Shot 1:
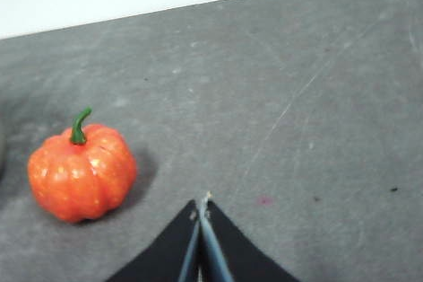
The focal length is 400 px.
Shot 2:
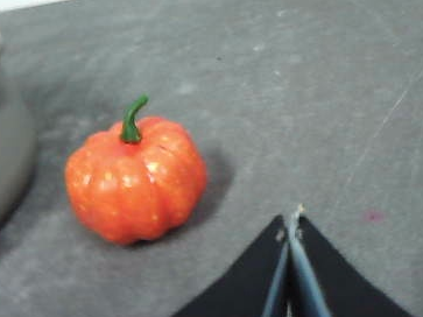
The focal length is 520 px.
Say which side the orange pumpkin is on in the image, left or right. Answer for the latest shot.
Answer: left
